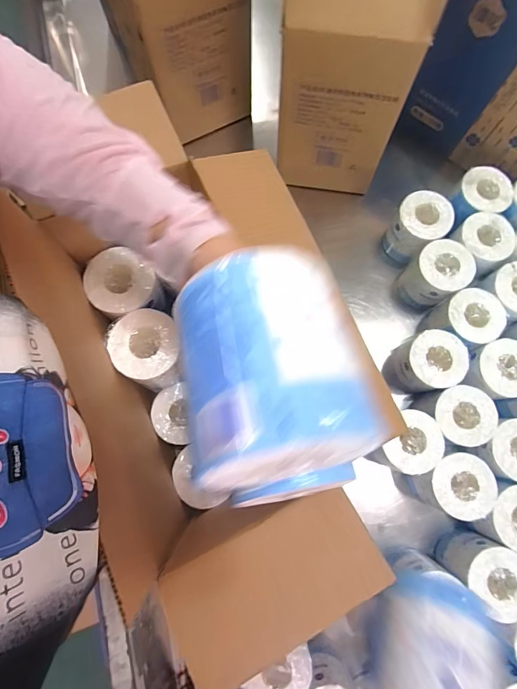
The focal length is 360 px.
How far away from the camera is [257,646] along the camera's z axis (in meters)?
0.304

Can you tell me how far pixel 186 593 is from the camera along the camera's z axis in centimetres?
32.5

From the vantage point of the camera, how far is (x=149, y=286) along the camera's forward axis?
504mm

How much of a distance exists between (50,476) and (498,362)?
65.5 centimetres

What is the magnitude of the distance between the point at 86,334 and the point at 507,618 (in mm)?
709

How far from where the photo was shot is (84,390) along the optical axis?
17.16 inches

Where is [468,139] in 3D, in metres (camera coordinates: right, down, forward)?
(0.439, -0.428, 0.746)

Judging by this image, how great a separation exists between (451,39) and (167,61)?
0.508 m

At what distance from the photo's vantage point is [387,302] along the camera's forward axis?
75.5cm

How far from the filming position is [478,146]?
0.742 m

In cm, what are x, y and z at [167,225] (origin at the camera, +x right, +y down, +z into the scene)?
(-6.7, -8.8, 26.4)

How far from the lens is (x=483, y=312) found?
619 mm

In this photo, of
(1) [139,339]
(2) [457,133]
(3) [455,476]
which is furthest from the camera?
(2) [457,133]

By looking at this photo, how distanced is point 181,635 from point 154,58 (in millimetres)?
863

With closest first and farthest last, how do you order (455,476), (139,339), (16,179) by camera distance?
(16,179) → (139,339) → (455,476)

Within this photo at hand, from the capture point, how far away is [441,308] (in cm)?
69.6

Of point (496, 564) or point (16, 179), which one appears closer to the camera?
point (16, 179)

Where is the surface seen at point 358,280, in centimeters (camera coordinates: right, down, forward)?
(21.4, -13.7, 76.7)

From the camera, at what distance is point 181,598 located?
325mm

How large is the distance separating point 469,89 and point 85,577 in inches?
36.39

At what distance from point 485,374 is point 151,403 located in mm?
555

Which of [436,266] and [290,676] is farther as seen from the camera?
[436,266]
